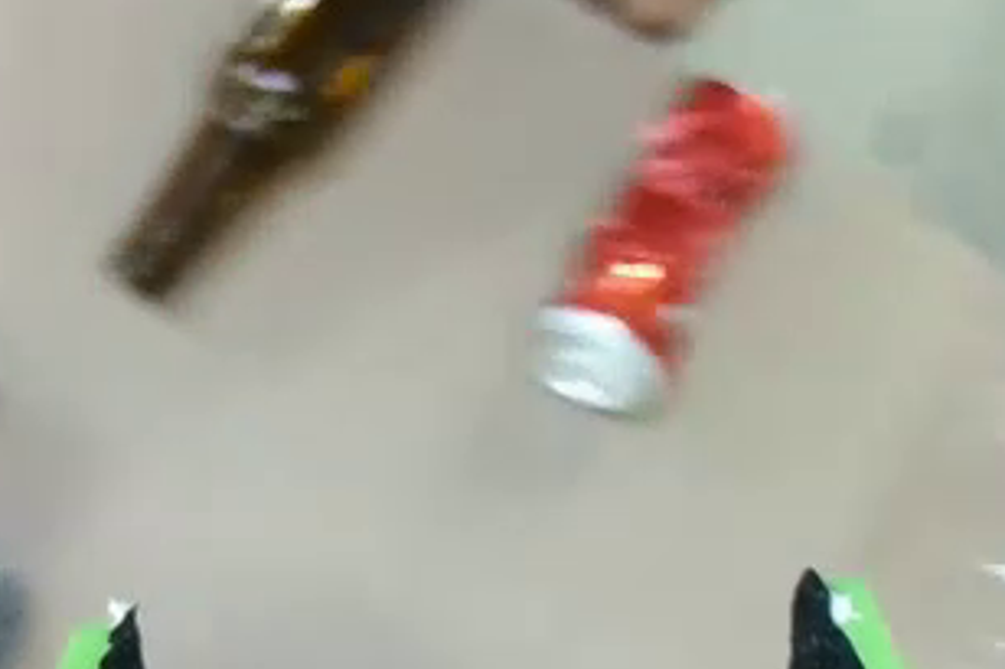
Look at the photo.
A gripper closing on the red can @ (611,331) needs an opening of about 4 centimetres.
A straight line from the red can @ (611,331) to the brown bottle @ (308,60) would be 16 centimetres long.
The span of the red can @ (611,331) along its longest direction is 14 centimetres.
